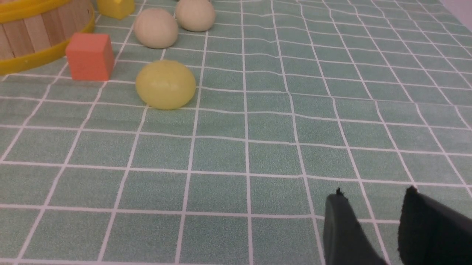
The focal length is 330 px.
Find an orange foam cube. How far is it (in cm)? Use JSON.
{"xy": [89, 50], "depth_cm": 32.6}
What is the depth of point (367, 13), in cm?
53.5
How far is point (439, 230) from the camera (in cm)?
9.6
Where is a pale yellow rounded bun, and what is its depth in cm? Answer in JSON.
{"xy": [156, 27], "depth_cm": 39.3}
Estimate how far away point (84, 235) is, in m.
0.224
